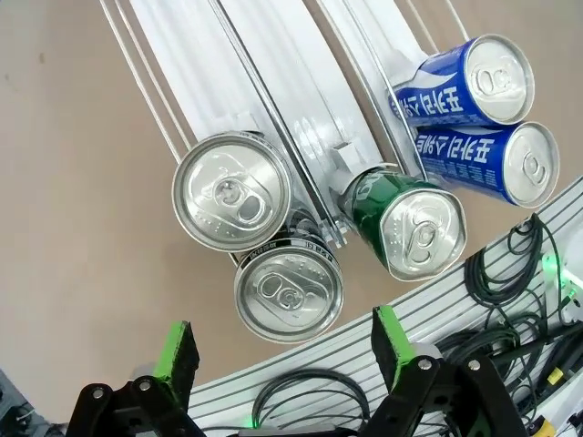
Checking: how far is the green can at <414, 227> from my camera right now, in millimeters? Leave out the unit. 156
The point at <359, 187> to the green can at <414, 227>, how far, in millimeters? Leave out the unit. 59
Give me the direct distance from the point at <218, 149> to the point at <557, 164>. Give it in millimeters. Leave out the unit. 198
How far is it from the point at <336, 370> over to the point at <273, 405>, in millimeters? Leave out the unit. 131
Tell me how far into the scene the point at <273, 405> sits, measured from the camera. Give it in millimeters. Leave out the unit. 524
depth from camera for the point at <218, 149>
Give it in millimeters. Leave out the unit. 140
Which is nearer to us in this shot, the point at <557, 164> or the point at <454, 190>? point at <557, 164>
